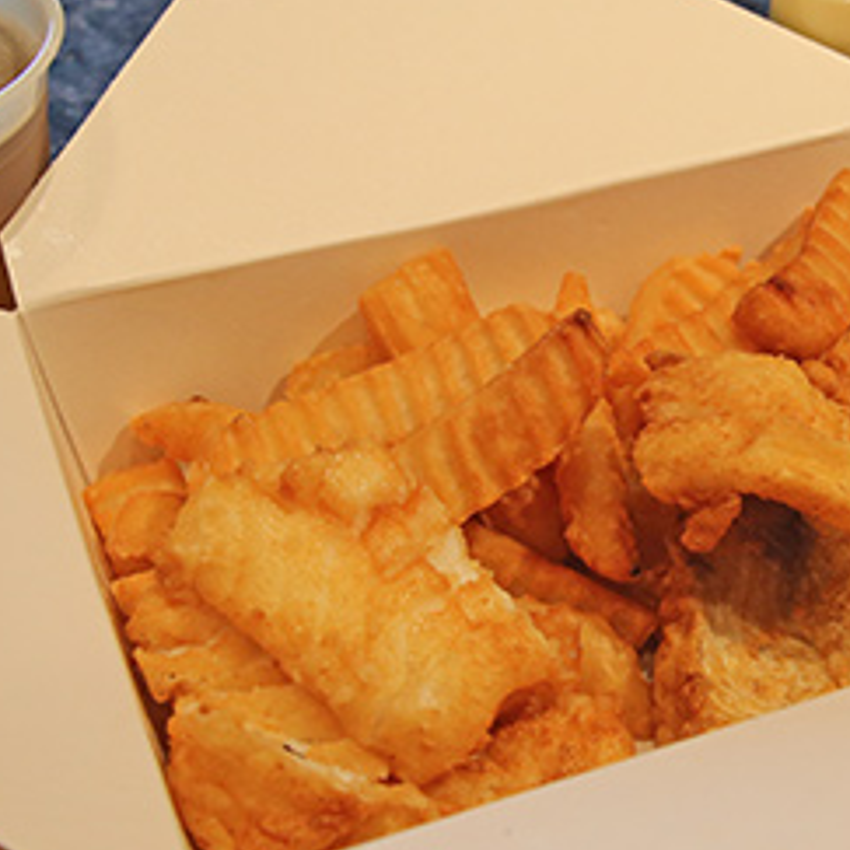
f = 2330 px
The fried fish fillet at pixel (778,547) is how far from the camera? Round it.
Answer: Looks like 43 centimeters.
